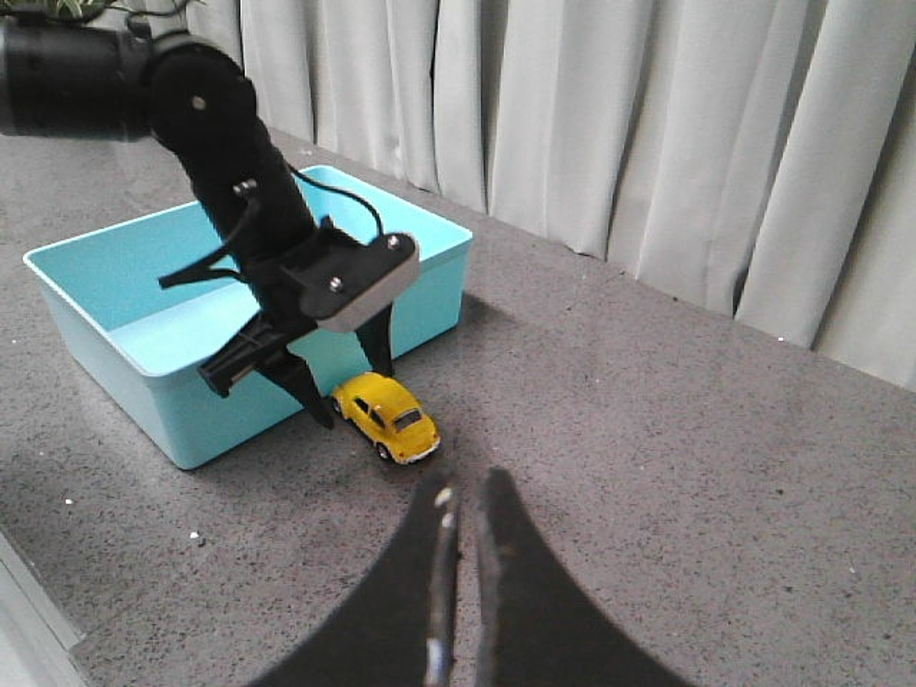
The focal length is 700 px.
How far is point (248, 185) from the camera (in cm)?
38.3
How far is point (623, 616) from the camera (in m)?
0.45
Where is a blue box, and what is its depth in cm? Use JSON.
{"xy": [140, 337], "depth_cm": 66.6}
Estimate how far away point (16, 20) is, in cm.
32.9
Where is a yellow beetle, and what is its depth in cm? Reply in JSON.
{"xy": [374, 400], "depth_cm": 55.0}
